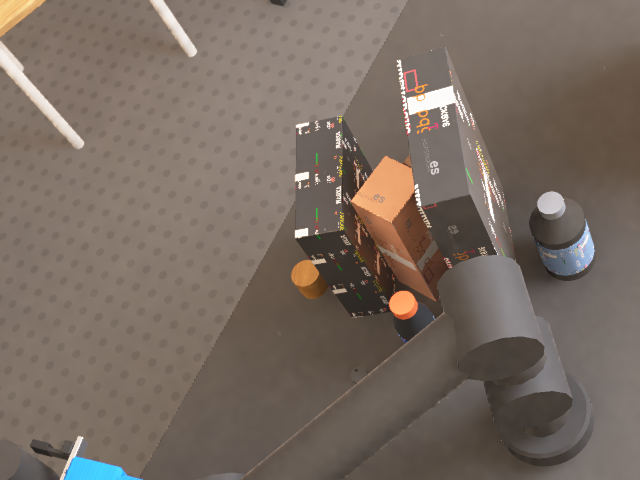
**i need the depth for the point at x=387, y=456
(a) 145 centimeters
(b) 253 centimeters
(c) 440 centimeters
(d) 766 centimeters**
a

**Which is further off, the point at x=345, y=30 or the bottle at x=562, y=237?
(a) the bottle at x=562, y=237
(b) the point at x=345, y=30**
b

**distance camera the box at x=400, y=227
(a) 653 centimeters
(b) 64 centimeters
(c) 301 centimeters
(d) 139 centimeters**
d

